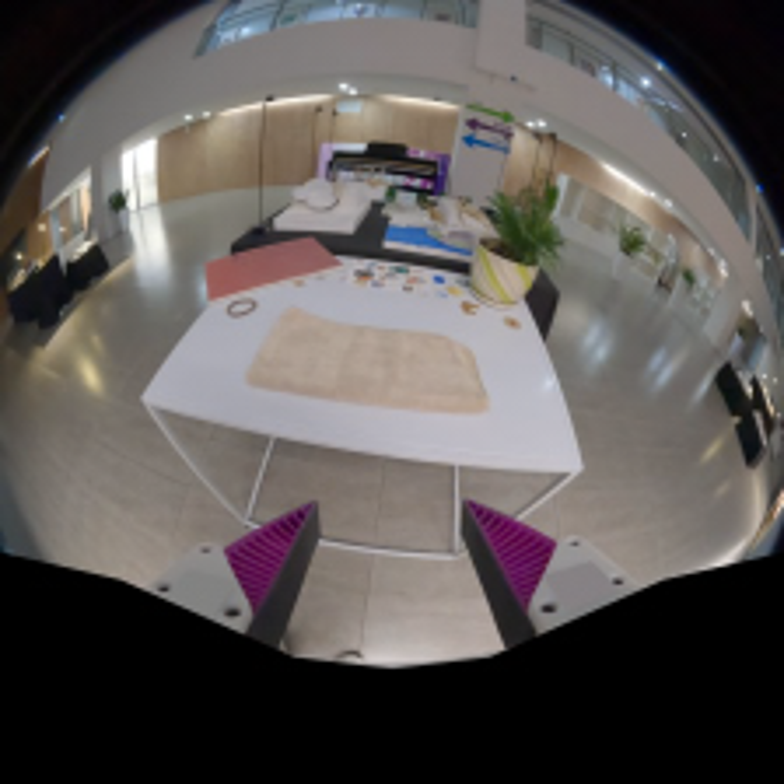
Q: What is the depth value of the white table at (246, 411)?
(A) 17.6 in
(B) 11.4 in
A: A
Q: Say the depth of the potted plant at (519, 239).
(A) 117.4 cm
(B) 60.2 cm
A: B
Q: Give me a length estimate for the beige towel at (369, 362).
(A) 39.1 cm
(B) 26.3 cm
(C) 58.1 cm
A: A
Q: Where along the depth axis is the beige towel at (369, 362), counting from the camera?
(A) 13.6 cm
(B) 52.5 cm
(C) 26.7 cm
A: B
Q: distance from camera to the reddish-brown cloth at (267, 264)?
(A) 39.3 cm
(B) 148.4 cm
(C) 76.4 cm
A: C
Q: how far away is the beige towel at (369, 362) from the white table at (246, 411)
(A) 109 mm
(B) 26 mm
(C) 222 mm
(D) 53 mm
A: C
